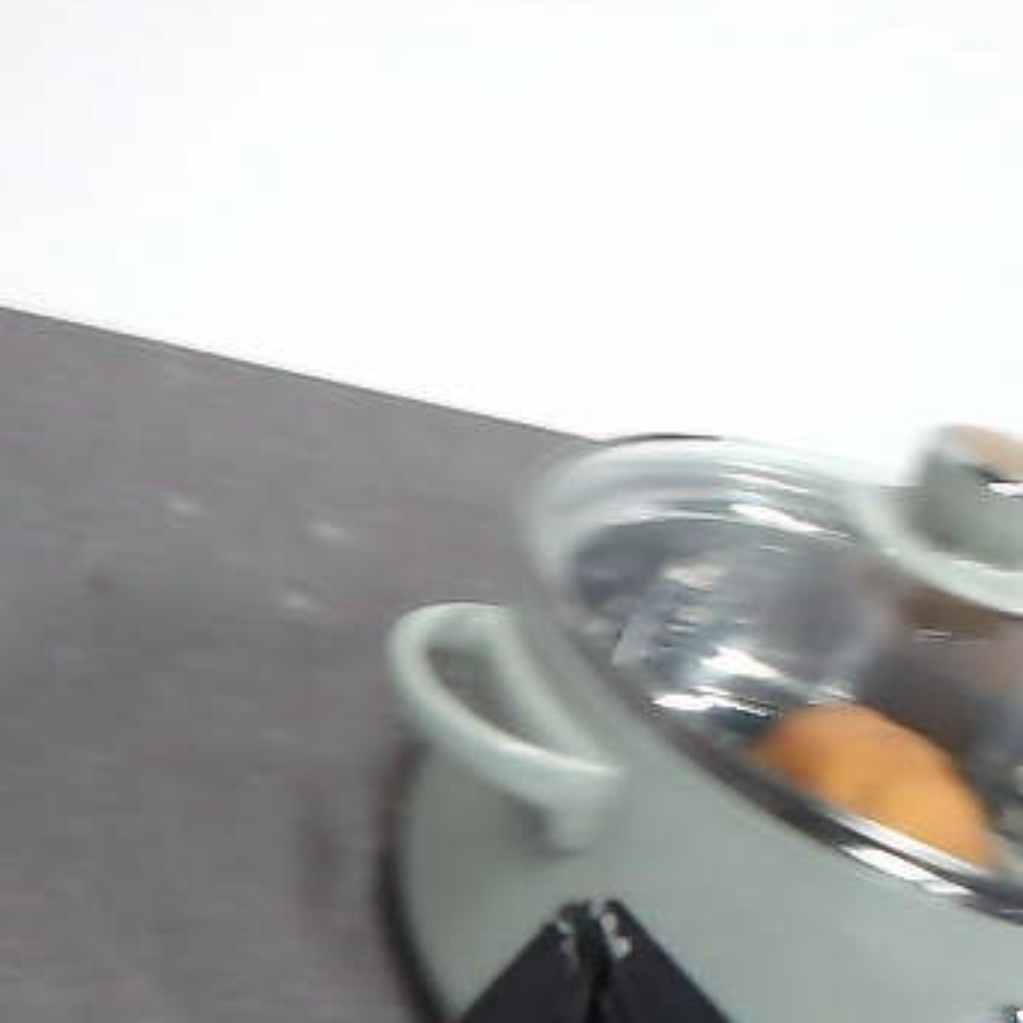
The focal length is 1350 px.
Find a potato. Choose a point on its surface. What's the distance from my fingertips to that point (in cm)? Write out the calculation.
Where the fingertips would meet: at (591, 946), depth ~ 13.3 cm
Potato: at (878, 782), depth ~ 36.8 cm
Ahead = object depth - fingertip depth = 36.8 - 13.3 = 23.5 cm
Right of the fingertips ~ 7.8 cm
Down from the fingertips ~ 0.3 cm
Total distance = sqrt(ahead**2 + right**2 + down**2) = sqrt(23.5**2 + 7.8**2 + 0.3**2) = 24.8 cm
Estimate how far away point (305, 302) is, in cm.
77.9
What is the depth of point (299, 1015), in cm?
37.5
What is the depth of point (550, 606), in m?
0.326
